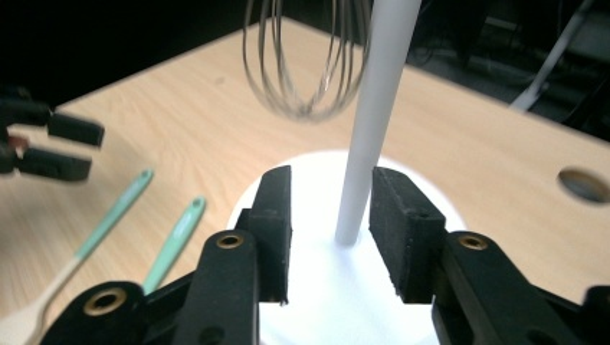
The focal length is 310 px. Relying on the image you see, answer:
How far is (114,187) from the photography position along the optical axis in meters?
0.324

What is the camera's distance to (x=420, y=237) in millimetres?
73

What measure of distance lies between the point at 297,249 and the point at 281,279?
0.622 feet

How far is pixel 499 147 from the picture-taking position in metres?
0.357

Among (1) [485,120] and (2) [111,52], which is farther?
(2) [111,52]

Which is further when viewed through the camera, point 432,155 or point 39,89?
point 39,89

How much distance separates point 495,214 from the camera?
295 millimetres

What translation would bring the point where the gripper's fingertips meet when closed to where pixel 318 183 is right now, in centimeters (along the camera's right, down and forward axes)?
(0.5, 0.4, 19.7)

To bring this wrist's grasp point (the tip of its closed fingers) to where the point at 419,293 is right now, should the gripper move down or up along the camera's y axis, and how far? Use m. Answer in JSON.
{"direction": "down", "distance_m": 0.024}

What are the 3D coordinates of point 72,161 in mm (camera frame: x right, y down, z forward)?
(-167, -8, 224)

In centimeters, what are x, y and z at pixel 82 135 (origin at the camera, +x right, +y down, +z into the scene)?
(-19.0, -3.1, 26.6)

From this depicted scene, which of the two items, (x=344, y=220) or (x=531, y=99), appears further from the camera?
(x=531, y=99)

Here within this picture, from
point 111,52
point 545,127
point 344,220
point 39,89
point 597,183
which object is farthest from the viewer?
point 111,52

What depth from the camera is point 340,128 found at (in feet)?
1.253

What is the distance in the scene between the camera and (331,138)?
0.370 meters

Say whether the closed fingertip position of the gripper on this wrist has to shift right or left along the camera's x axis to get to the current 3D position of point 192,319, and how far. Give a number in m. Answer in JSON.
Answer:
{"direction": "left", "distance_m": 0.027}

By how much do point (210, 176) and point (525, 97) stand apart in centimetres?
155.3

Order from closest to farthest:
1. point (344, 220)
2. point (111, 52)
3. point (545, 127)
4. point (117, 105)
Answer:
point (344, 220), point (545, 127), point (117, 105), point (111, 52)

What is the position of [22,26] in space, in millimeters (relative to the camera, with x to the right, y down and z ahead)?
(-794, -410, 877)

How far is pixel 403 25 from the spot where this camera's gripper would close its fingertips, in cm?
7.9

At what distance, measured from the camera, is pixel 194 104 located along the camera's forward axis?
0.422 meters

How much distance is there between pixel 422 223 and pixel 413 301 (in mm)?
22

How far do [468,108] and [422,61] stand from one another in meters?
1.460

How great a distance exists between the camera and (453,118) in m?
0.393

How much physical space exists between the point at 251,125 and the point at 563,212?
341mm

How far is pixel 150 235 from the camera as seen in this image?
0.938 ft

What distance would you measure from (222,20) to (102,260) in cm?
132.7
